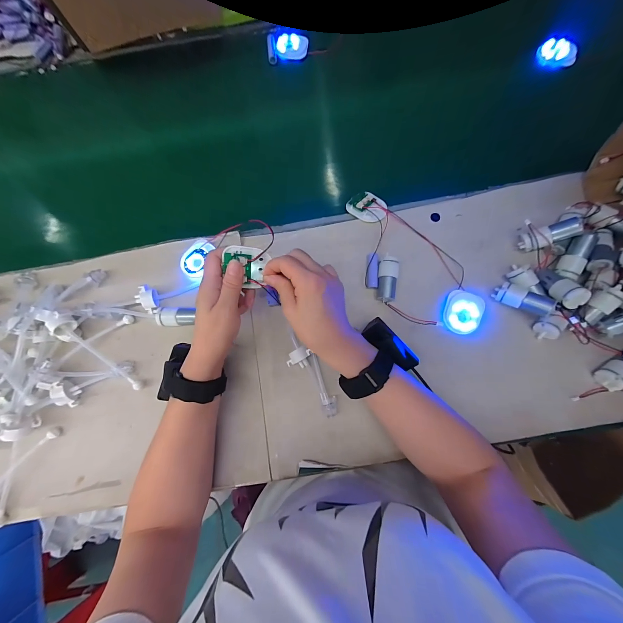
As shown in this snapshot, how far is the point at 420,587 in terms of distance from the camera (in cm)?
17.3

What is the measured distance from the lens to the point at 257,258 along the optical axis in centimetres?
29.4

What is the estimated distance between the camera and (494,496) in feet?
0.800

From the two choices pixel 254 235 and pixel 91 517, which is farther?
pixel 91 517

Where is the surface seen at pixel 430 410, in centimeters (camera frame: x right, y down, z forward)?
(12.9, 10.7, 28.8)

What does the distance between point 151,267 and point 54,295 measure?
12.7 centimetres

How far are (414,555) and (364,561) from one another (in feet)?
0.119

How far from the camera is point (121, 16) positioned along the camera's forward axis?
1.463ft

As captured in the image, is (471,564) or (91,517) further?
(91,517)

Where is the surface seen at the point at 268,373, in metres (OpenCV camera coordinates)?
(-0.059, 0.086, 0.367)

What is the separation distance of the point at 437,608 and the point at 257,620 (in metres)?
0.112

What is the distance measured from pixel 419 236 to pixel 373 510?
330 mm

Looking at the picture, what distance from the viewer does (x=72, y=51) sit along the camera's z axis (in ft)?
1.602

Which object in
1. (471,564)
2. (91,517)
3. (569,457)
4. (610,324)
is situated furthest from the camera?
(569,457)

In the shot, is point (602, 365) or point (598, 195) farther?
point (598, 195)

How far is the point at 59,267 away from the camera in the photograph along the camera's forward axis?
1.356 ft

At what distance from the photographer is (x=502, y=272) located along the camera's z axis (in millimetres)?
368

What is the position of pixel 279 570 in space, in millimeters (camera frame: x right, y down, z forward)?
(-23, 184, 190)

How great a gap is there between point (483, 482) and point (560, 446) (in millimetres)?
1041

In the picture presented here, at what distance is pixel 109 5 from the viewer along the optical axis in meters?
0.430

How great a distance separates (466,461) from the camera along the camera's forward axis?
26.5 cm

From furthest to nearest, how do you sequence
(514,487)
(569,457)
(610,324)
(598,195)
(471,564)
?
1. (569,457)
2. (598,195)
3. (610,324)
4. (514,487)
5. (471,564)

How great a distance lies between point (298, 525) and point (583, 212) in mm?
498
